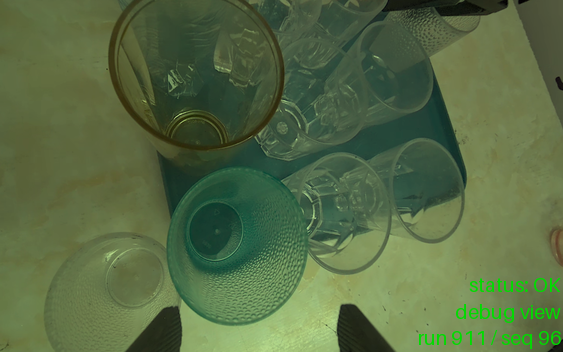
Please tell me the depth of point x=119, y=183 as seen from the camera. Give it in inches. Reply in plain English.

Close to 8.7 inches.

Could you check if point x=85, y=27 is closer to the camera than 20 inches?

yes

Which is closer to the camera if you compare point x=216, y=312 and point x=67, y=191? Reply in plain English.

Point x=216, y=312, I think.

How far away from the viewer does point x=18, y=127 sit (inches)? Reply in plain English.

7.7 inches or so.

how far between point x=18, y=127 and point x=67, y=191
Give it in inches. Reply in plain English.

That's roughly 2.5 inches.

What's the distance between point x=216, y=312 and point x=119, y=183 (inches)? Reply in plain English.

Around 6.0 inches.

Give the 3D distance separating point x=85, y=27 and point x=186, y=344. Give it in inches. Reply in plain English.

It comes to 11.4 inches.

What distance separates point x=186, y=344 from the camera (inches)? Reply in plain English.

Point x=186, y=344 sits about 8.7 inches away.

